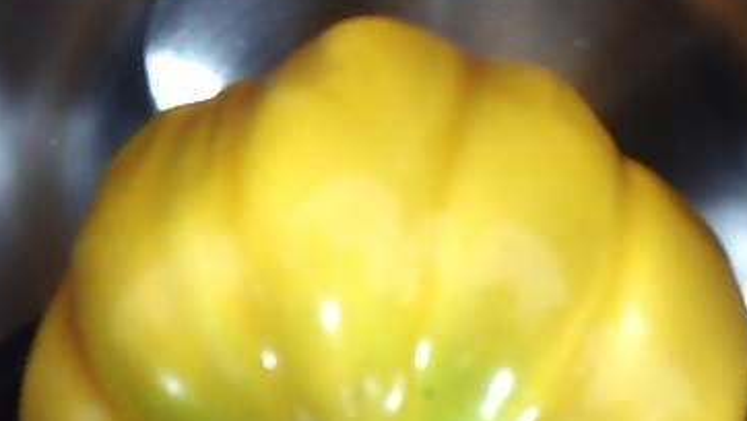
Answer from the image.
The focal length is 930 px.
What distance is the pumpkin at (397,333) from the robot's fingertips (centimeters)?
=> 5.0
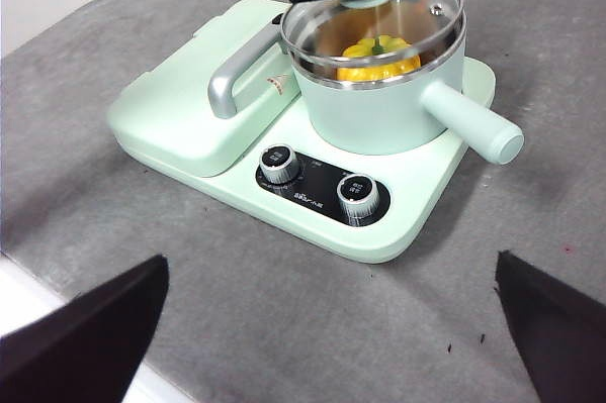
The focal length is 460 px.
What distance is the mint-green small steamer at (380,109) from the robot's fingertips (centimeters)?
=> 26.4
